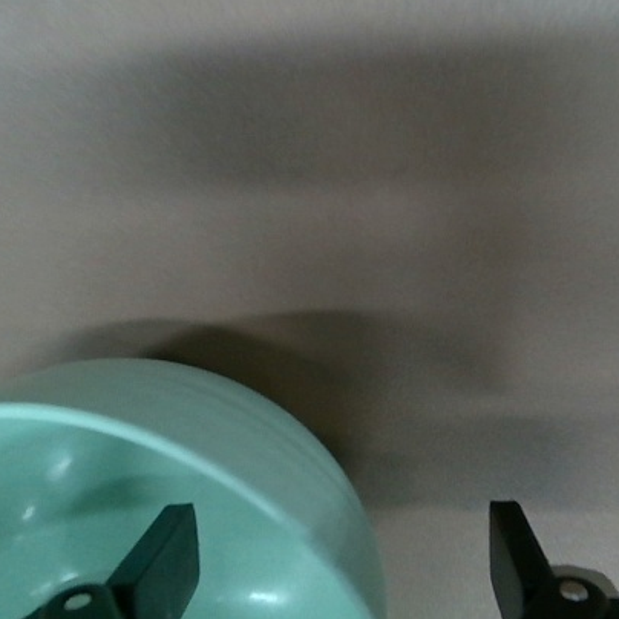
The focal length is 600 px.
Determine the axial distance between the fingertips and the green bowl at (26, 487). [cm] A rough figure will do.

2 cm

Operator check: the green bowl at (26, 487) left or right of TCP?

left

